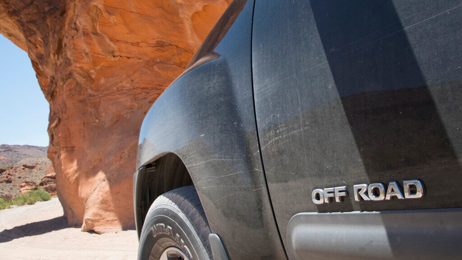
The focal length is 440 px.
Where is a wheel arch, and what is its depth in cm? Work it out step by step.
Location: (157, 182)
Edge pixels: (135, 216), (179, 156)
Span in the image = √((179 - 135)² + (216 - 156)²) = 74 px
Physical span ≈ 38.0 cm
Distance from the camera = focal length · physical span / span in the image = 440 · 38.0 / 74 = 225.9 cm
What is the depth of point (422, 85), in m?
1.734
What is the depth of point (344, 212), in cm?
178.5
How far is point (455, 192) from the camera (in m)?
1.714
